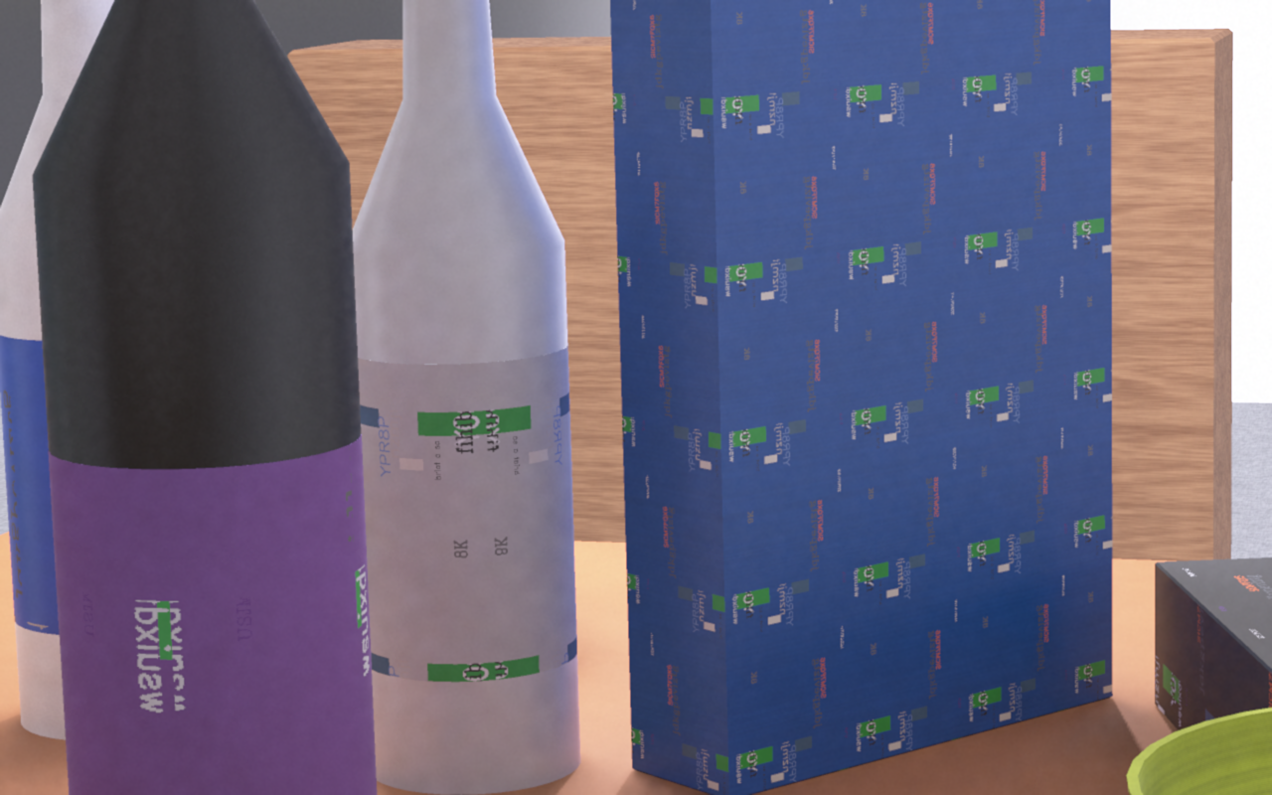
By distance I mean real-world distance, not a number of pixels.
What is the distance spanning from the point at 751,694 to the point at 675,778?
1.79 inches

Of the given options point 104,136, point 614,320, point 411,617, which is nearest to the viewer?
point 104,136

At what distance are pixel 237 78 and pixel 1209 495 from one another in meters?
1.99

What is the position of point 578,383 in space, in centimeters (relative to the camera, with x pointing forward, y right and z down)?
(285.7, -5.3, -1.3)

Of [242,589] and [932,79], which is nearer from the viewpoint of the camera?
[242,589]

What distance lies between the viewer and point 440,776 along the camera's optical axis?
3.477 feet

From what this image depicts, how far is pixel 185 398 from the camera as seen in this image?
2.714ft

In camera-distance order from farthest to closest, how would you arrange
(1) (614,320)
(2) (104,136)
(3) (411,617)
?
(1) (614,320) > (3) (411,617) > (2) (104,136)

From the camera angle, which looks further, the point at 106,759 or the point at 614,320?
the point at 614,320

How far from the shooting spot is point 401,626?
1056 millimetres

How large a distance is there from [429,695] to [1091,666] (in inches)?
10.21

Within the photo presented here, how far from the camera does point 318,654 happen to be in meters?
0.85

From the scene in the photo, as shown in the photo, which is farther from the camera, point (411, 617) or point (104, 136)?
point (411, 617)

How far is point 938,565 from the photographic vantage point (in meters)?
1.09

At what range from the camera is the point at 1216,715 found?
105.3 cm

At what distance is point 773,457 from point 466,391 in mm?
106

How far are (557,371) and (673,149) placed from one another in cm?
9.0

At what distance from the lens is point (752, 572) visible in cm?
103.8

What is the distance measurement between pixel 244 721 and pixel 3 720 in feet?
1.17

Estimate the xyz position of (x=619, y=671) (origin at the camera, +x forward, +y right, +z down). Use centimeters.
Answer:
(122.1, -0.7, 10.9)

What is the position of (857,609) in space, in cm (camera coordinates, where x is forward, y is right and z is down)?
(107.1, 7.7, 7.4)

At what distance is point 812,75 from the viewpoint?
1.03 metres

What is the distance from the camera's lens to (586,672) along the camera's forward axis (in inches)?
48.06
